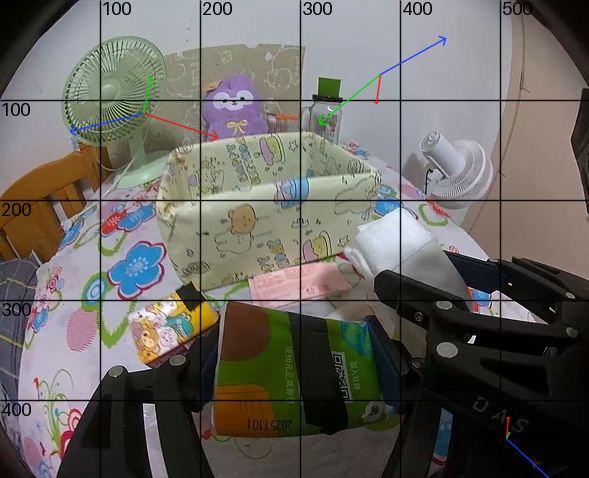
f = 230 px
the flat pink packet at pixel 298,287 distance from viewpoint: 20.6 centimeters
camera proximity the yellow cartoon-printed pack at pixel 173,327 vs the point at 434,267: the point at 434,267
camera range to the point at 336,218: 20.2 centimeters
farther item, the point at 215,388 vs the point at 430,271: the point at 430,271
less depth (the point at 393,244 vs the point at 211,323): the point at 393,244
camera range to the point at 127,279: 20.6 centimeters
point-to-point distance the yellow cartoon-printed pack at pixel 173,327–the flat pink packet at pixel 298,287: 11.5 centimeters
